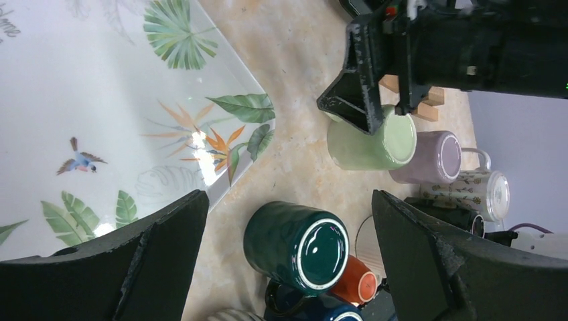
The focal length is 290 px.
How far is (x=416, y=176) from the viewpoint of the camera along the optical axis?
461mm

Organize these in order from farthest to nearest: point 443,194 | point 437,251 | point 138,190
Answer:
1. point 443,194
2. point 138,190
3. point 437,251

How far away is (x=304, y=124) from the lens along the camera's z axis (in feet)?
1.26

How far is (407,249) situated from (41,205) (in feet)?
0.85

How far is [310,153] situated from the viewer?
389mm

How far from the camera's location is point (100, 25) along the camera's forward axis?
0.801 ft

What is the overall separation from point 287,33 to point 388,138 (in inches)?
7.30

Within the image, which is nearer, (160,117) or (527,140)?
(160,117)

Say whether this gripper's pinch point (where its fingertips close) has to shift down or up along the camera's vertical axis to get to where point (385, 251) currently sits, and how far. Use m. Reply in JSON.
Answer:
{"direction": "down", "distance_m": 0.021}

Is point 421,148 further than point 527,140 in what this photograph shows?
No

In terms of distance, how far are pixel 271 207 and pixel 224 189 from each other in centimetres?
6.1

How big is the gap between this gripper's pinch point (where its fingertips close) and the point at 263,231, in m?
0.17

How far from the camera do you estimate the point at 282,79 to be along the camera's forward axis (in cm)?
36.5

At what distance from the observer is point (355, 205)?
439mm

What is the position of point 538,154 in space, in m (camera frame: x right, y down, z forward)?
(0.585, -0.015, 0.671)

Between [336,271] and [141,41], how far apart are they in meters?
0.29

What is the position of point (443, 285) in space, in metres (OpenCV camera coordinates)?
(0.044, 0.035, 0.081)

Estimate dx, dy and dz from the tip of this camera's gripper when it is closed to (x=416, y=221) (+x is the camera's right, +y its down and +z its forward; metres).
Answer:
(0.044, 0.002, -0.049)

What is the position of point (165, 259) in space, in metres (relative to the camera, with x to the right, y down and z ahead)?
(-0.042, 0.034, 0.099)

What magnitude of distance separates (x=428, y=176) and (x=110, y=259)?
1.500ft

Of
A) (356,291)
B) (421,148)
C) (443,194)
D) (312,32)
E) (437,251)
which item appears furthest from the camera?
(443,194)

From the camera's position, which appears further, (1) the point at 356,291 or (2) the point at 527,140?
(2) the point at 527,140

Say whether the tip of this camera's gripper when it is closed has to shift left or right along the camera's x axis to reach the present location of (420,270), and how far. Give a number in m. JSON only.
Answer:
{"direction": "right", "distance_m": 0.044}

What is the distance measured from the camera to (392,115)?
1.157ft

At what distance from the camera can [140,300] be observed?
83mm

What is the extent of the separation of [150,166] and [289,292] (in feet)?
0.66

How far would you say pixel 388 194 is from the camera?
13.2 cm
